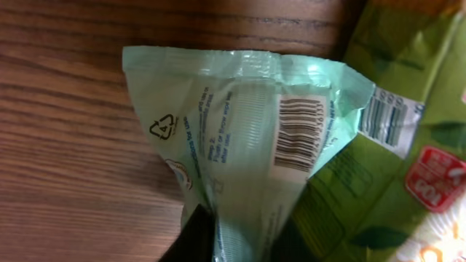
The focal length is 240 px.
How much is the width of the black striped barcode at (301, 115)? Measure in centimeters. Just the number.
1.4

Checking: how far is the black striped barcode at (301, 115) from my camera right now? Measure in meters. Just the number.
0.075

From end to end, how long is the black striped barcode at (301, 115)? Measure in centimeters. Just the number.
2.3

